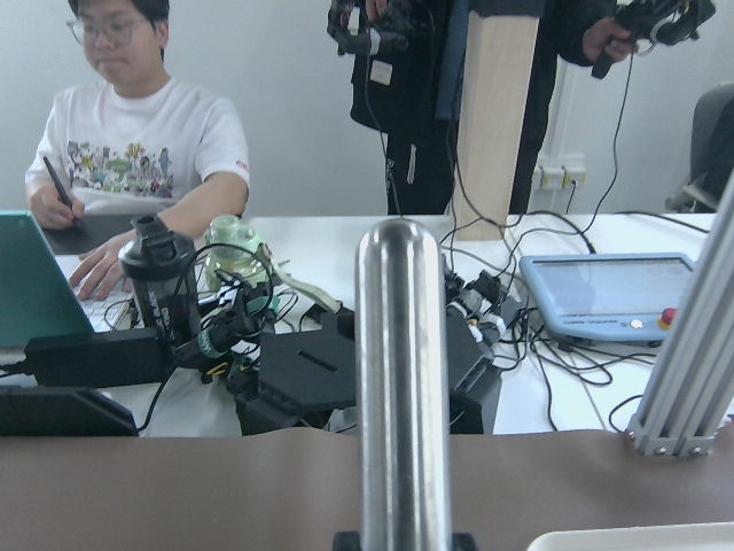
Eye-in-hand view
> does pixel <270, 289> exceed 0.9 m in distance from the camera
no
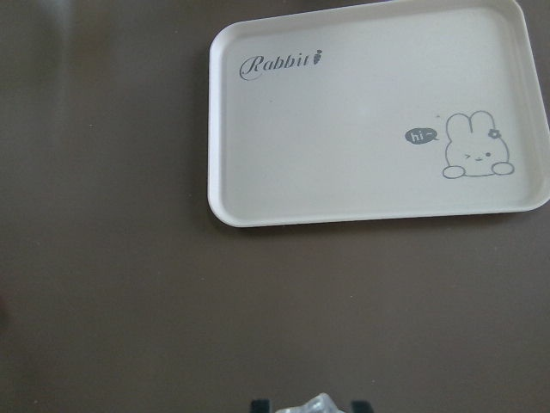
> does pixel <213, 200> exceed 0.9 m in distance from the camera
no
